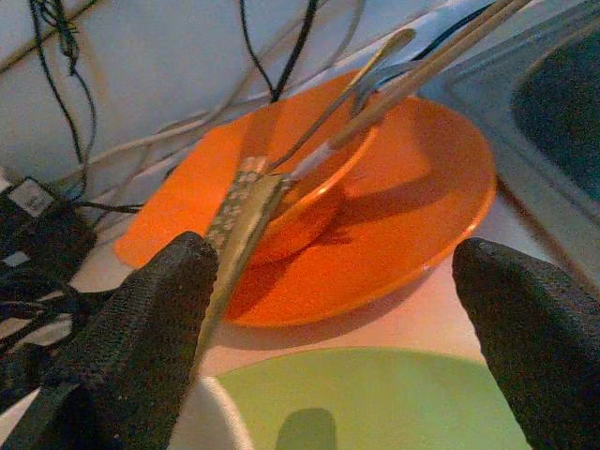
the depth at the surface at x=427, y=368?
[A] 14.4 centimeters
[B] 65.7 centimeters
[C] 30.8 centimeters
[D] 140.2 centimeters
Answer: [A] 14.4 centimeters
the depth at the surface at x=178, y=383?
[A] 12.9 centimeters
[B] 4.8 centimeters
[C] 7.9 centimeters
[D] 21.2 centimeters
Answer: [C] 7.9 centimeters
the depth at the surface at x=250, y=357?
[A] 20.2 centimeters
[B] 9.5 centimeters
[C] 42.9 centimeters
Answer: [A] 20.2 centimeters
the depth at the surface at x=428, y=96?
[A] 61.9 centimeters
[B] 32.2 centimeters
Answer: [B] 32.2 centimeters
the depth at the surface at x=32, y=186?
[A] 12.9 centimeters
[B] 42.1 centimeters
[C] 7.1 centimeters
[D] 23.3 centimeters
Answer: [B] 42.1 centimeters
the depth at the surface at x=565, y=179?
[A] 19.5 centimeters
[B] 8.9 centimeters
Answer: [A] 19.5 centimeters
